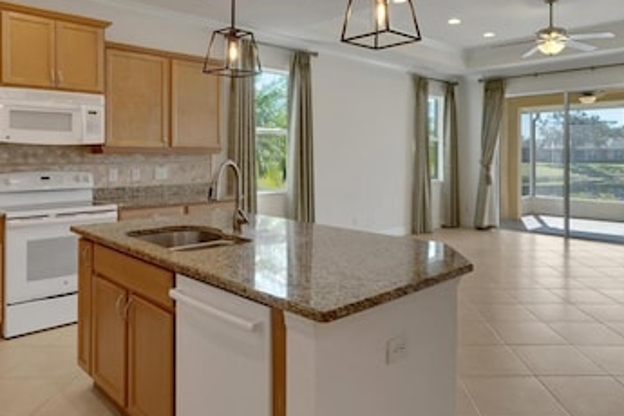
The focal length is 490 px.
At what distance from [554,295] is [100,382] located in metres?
3.82

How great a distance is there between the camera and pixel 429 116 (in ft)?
27.6

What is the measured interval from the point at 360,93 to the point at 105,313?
5275 millimetres

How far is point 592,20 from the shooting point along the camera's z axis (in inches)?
227

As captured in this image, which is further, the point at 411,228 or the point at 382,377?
the point at 411,228

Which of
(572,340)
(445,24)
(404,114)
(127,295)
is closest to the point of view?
(127,295)

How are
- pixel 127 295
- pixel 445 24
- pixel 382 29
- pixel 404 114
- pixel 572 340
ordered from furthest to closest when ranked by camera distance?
pixel 404 114
pixel 445 24
pixel 572 340
pixel 127 295
pixel 382 29

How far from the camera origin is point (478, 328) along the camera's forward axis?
3.80m

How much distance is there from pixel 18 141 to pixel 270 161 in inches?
111

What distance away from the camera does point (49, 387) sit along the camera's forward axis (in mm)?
3080

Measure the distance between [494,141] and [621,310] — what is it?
455 centimetres

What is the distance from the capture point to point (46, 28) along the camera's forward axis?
392 cm

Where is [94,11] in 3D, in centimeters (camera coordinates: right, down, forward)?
(-197, -181, 451)

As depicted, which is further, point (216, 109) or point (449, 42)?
point (449, 42)

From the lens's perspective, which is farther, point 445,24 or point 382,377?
point 445,24

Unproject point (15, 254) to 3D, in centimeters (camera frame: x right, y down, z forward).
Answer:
(-211, 31, 376)

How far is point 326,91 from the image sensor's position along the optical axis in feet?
21.7

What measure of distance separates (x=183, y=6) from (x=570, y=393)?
14.7 feet

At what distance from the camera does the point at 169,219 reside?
3274 mm

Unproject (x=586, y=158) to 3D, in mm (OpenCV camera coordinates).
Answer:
(4371, -796, 7453)

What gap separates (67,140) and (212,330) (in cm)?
293

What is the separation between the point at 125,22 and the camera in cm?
469

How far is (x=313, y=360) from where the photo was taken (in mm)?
1483
